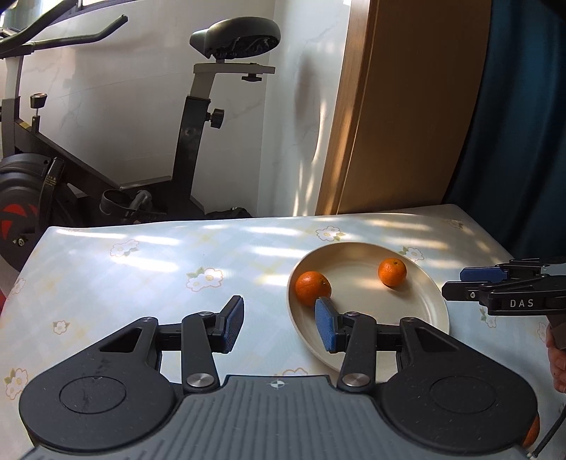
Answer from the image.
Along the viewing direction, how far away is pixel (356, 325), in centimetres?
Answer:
9.4
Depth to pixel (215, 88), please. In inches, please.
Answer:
31.5
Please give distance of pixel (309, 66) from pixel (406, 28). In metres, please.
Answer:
0.267
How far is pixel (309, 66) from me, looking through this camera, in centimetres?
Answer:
50.5
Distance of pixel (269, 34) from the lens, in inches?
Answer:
17.7
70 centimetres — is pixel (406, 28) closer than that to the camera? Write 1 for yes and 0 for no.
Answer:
1
